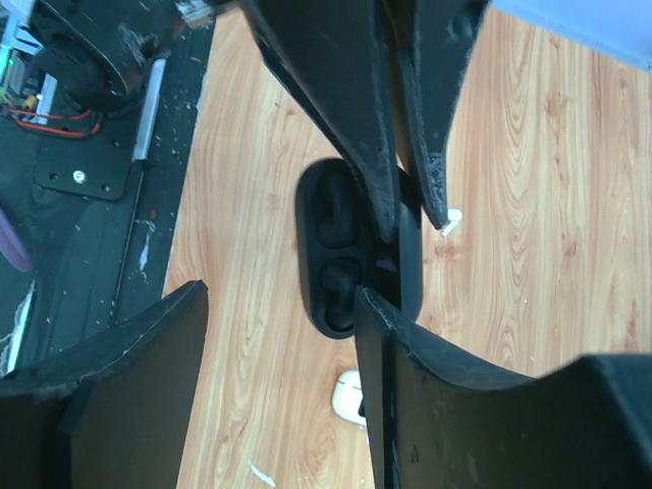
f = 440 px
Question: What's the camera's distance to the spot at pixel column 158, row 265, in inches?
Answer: about 15 inches

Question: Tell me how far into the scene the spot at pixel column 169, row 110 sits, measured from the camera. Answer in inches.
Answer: about 16 inches

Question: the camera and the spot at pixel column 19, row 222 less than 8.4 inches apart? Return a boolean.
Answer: false

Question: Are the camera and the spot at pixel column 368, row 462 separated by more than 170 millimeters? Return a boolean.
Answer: true

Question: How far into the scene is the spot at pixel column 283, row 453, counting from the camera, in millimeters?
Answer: about 389 millimeters

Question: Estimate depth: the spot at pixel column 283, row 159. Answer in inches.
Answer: about 17 inches

